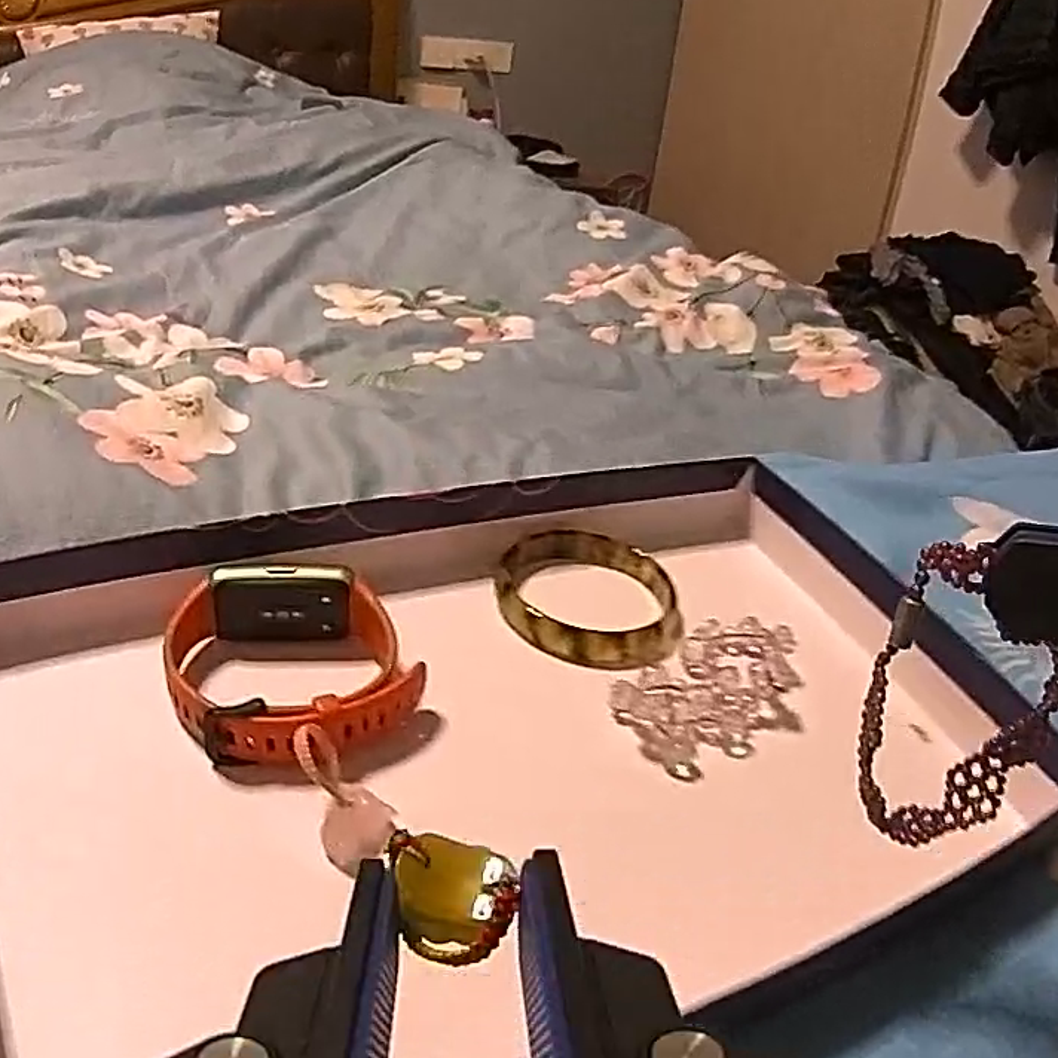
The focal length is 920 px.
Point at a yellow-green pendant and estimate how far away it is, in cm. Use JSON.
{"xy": [455, 889], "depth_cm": 12.6}
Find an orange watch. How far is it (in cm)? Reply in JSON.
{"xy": [248, 601], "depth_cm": 26.3}
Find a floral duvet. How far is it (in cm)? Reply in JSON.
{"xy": [116, 286], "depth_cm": 76.4}
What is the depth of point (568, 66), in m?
2.15
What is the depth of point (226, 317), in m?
0.77
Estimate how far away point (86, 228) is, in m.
0.85
